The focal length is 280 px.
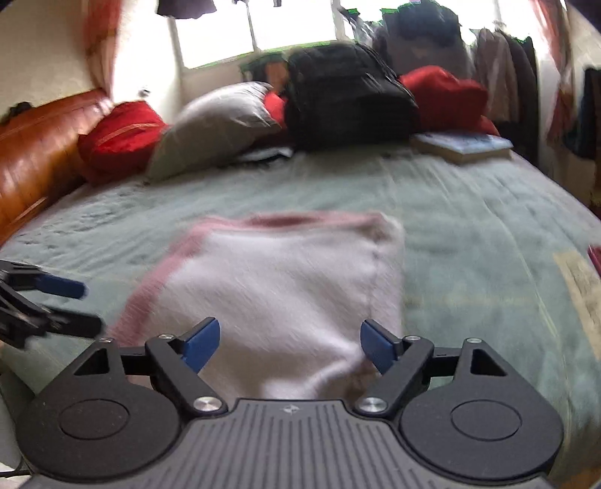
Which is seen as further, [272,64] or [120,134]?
[272,64]

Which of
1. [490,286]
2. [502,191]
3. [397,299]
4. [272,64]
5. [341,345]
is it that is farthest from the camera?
[272,64]

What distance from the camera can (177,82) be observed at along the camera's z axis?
87.52 inches

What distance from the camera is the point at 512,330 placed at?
0.577ft

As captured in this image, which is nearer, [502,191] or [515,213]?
[515,213]

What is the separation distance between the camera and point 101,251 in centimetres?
42.0

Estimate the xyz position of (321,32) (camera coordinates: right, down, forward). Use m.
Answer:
(0.271, -2.017, 1.892)

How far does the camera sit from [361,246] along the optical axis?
223 mm

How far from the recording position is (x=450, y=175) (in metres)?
0.457

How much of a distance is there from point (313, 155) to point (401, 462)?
0.685 metres

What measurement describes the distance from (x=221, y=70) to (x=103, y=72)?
4.113 feet

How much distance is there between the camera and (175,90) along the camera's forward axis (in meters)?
2.205

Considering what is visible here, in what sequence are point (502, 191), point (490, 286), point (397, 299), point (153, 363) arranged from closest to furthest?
point (153, 363) → point (397, 299) → point (490, 286) → point (502, 191)

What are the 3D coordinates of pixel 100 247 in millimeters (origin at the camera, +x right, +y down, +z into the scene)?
(-356, -20, 435)

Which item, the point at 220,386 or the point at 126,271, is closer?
the point at 220,386

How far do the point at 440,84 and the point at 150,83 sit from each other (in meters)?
2.260

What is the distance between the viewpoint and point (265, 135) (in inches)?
29.40

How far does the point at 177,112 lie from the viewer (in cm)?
230.2

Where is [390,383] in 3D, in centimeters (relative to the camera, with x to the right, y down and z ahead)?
(2.7, 3.4, 6.7)

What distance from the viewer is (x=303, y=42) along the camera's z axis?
1974 millimetres

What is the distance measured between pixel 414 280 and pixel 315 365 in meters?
0.148

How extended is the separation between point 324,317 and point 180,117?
97.3cm

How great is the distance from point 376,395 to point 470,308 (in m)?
0.198
